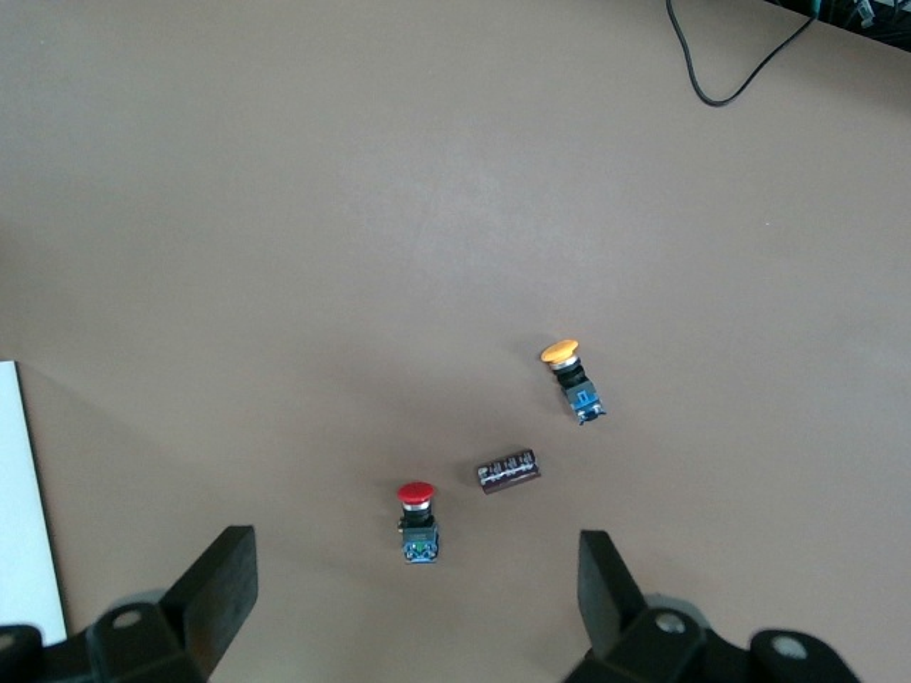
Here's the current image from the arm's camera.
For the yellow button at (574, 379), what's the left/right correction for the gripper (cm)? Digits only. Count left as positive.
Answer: -12.7
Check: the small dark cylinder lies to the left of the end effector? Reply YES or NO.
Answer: NO
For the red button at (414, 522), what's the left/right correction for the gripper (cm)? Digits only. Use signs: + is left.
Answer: 3.1
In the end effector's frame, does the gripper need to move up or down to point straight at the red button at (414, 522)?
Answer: down
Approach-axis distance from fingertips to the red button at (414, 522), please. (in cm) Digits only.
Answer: 39.0
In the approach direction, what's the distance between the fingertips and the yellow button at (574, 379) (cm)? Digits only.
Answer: 37.5
